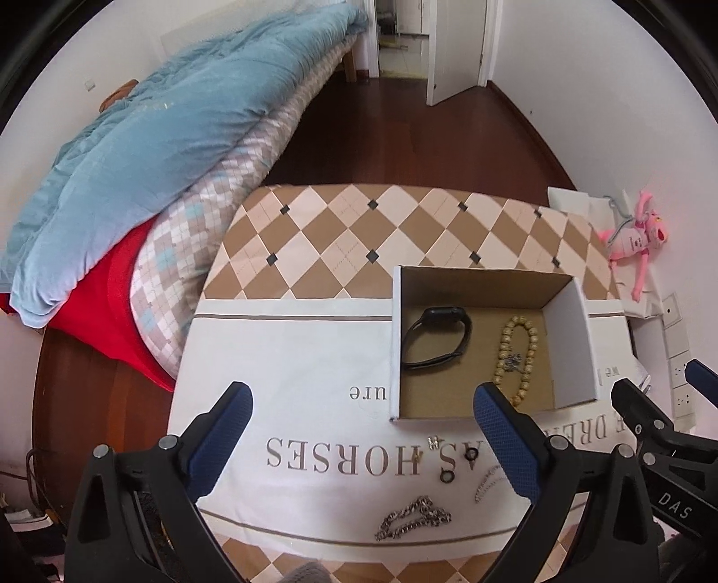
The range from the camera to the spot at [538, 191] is 967 millimeters.
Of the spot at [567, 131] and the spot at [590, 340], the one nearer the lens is the spot at [590, 340].
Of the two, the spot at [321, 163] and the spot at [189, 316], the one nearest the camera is the spot at [189, 316].
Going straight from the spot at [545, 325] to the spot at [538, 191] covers 1068 millimeters.
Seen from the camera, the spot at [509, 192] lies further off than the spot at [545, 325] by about 709 millimeters.
